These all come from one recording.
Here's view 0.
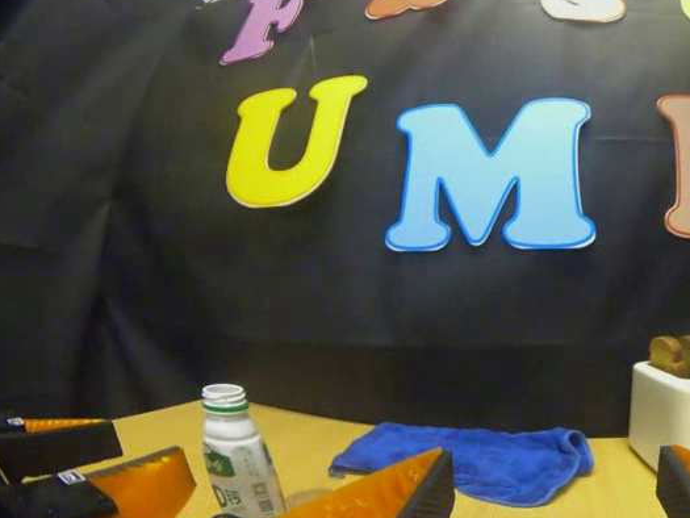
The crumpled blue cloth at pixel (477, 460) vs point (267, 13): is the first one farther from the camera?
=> no
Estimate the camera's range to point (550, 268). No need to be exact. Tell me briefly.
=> Its depth is about 65 centimetres.
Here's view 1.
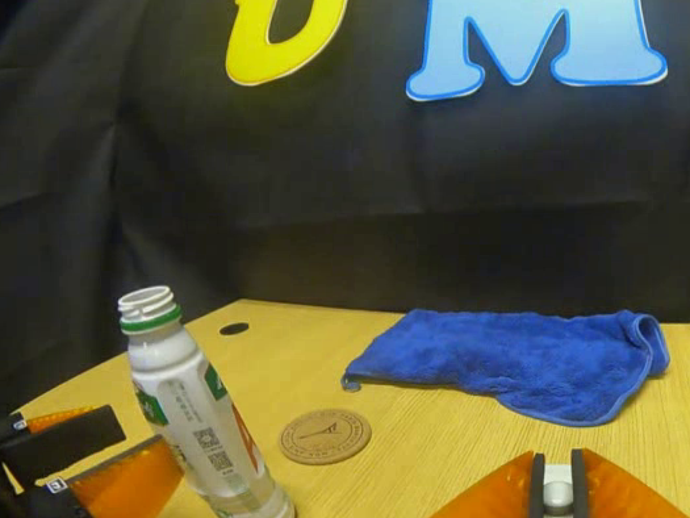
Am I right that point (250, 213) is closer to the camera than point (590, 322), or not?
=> no
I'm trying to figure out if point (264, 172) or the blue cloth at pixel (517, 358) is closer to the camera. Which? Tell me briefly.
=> Pretty sure it's the blue cloth at pixel (517, 358).
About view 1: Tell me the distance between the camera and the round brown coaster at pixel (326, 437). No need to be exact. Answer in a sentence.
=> The round brown coaster at pixel (326, 437) sits about 37 centimetres away.
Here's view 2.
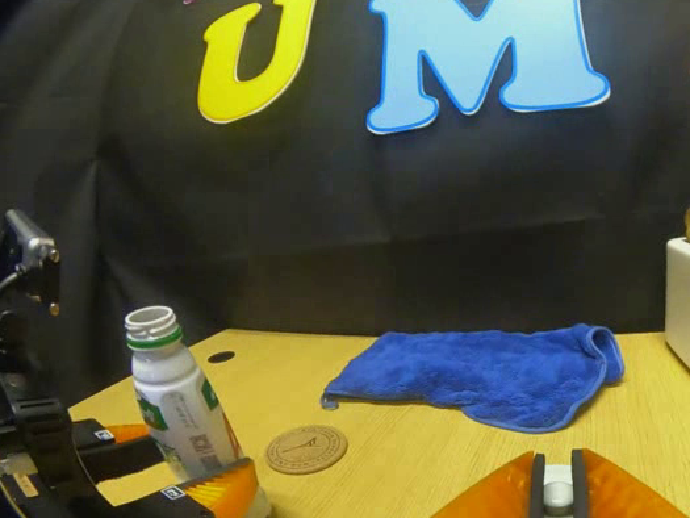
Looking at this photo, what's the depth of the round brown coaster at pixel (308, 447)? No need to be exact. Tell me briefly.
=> 40 centimetres.
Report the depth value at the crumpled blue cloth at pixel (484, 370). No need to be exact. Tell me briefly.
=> About 46 centimetres.
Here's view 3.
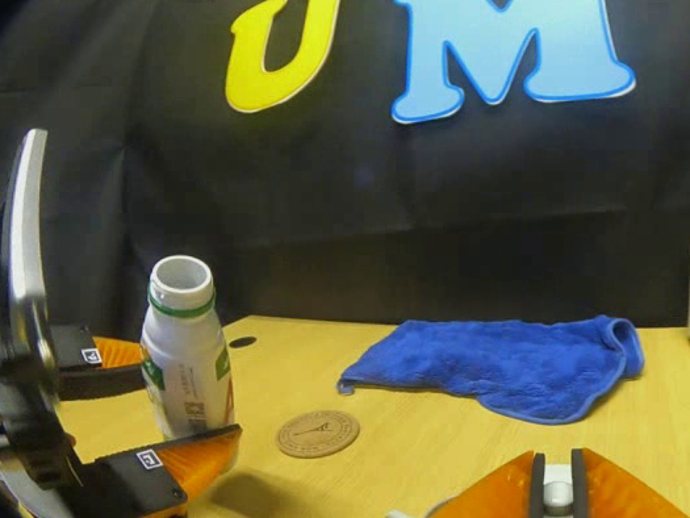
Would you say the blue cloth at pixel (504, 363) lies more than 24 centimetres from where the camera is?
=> yes
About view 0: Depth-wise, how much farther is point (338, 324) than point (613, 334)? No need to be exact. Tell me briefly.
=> Close to 22 centimetres.
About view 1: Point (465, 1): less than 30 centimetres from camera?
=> no
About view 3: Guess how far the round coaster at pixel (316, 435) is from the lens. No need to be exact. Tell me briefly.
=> It's about 40 centimetres away.
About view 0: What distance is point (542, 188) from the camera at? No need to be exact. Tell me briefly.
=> About 67 centimetres from the camera.
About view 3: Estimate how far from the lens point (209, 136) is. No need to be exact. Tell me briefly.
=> 93 centimetres from the camera.
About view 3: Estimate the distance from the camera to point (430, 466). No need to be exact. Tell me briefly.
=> Maybe 32 centimetres.
